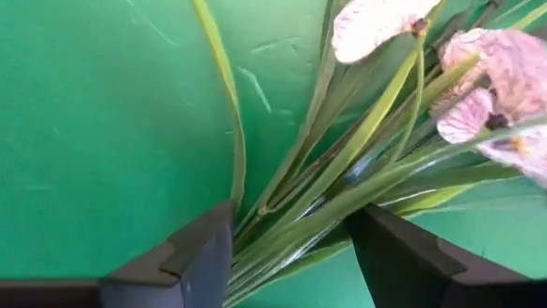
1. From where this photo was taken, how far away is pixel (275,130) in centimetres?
~11.3 cm
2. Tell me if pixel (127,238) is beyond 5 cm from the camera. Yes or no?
yes
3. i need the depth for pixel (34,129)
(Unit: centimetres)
~11.4 cm
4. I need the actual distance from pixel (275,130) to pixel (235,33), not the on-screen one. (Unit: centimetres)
~3.7 cm
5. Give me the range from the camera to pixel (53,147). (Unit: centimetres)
~11.5 cm
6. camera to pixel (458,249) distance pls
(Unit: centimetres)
~6.5 cm
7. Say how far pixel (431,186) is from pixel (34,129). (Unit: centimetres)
~14.9 cm
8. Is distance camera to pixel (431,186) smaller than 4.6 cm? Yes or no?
no
